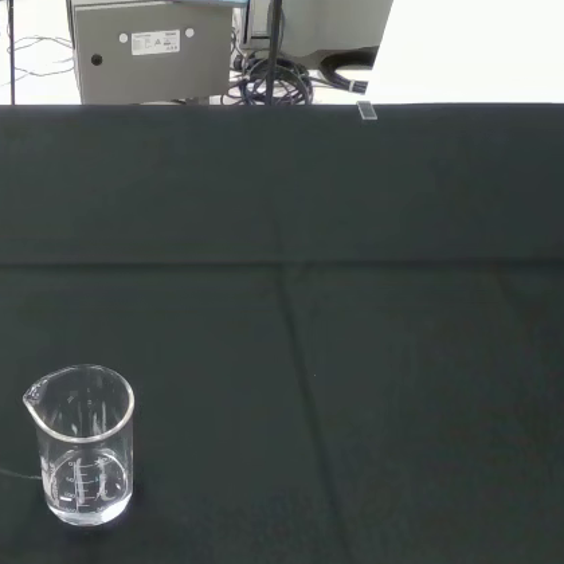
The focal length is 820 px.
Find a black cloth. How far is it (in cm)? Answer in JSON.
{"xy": [339, 379], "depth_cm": 68.9}
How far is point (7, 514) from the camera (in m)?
0.58
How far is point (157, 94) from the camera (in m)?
2.21
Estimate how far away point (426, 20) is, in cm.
142.5
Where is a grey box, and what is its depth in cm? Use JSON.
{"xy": [145, 39], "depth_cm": 211.1}
